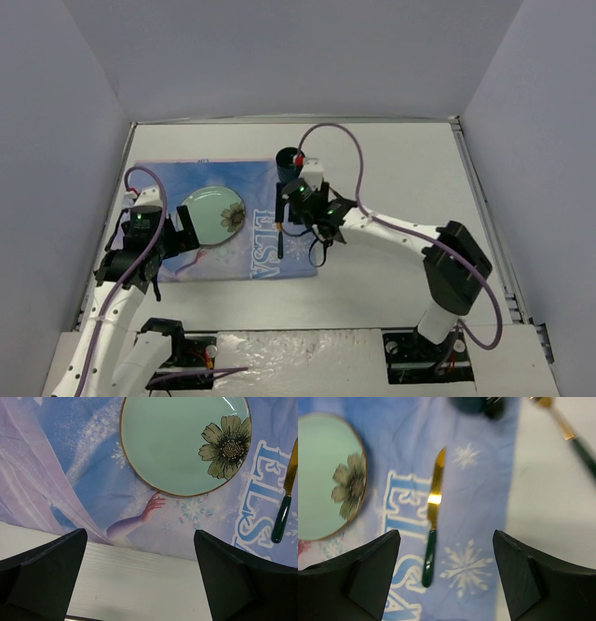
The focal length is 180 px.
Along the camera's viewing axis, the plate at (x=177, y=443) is 0.277 m out.
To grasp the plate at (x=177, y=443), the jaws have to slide right.
